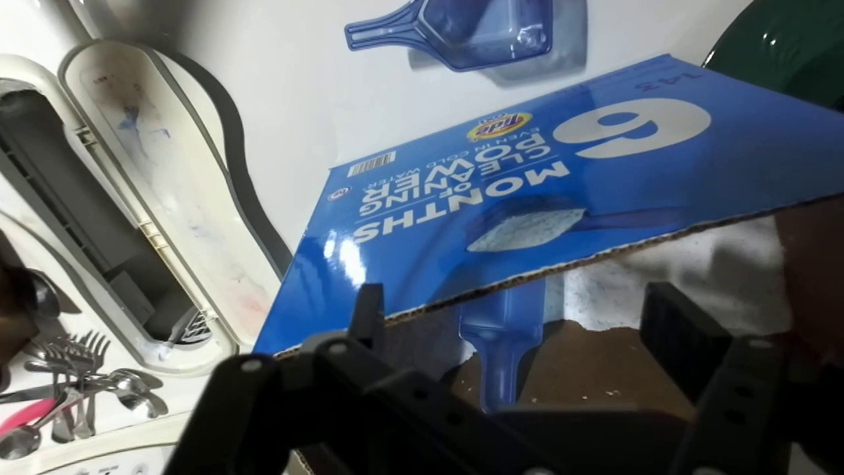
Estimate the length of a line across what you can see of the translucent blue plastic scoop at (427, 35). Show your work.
Actual size ≈ 13.2 cm
Edges: (346, 35), (551, 35)
Size in the image = 551 − 346 = 205 px
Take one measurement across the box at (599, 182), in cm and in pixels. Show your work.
Actual size ≈ 27.8 cm
Edges: (278, 295), (818, 107)
Size in the image = √((818 − 278)² + (295 − 107)²) = 572 px
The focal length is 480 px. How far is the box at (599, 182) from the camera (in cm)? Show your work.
Distance = focal length × actual size / size in the image = 480 × 27.8 / 572 = 23.3 cm
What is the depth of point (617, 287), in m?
0.360
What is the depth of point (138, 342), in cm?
50.8
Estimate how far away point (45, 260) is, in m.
0.445
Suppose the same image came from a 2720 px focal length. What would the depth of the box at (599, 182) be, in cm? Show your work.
Distance = focal length × actual size / size in the image = 2720 × 27.8 / 572 = 132.2 cm
